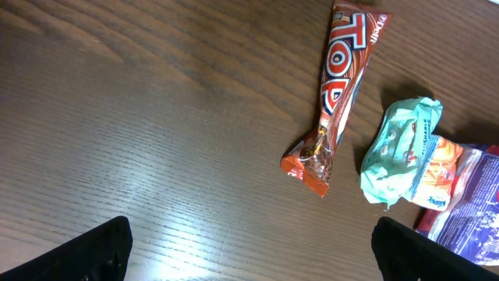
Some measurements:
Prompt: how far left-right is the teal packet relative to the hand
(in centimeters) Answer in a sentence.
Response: The horizontal offset in the image from the tool tip to the teal packet is 13.7 centimetres right.

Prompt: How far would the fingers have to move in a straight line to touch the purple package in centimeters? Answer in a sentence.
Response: Measured from the fingertips, the purple package is 29.2 centimetres away.

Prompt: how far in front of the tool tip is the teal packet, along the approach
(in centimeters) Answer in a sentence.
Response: Along where the gripper points, the separation between its tips and the teal packet is 13.9 centimetres.

